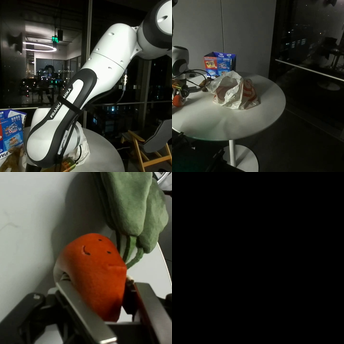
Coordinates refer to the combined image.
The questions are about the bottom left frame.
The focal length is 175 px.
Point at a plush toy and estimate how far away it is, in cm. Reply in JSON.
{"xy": [94, 272], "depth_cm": 12.4}
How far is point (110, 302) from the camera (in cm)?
12.4
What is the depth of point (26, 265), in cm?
19.8
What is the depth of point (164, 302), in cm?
12.1
